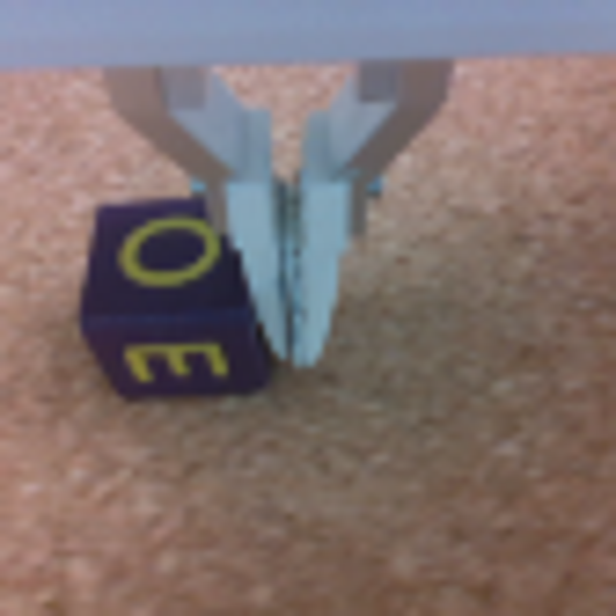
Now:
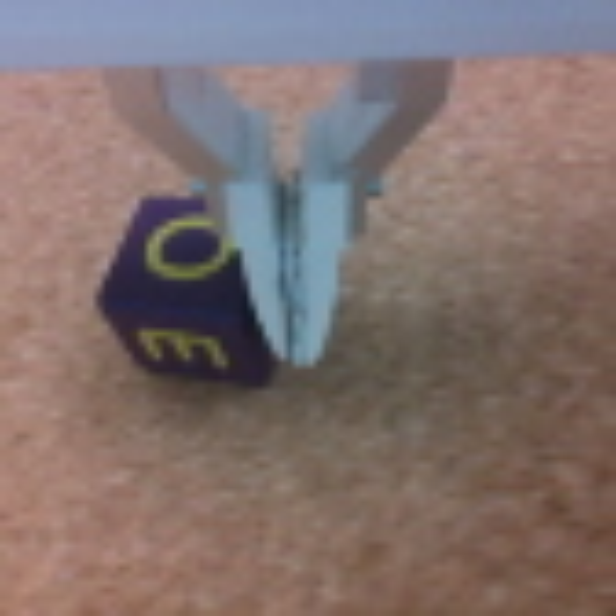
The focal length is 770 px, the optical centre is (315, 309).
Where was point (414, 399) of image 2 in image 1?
out of view
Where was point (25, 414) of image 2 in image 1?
out of view
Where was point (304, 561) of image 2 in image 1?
out of view
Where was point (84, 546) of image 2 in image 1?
out of view
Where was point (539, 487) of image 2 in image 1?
[43, 584]
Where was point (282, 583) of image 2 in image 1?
out of view
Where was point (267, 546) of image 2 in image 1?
out of view
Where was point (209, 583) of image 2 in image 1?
out of view
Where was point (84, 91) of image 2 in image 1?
out of view
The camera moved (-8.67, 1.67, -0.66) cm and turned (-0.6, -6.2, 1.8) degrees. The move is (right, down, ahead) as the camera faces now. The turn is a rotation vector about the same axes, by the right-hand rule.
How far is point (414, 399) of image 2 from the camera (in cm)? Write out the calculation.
In image 1: out of view, so can't triangulate
Depth by eye ≈ 19.1 cm
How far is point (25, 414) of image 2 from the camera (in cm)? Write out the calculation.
In image 1: out of view, so can't triangulate
Depth by eye ≈ 20.6 cm
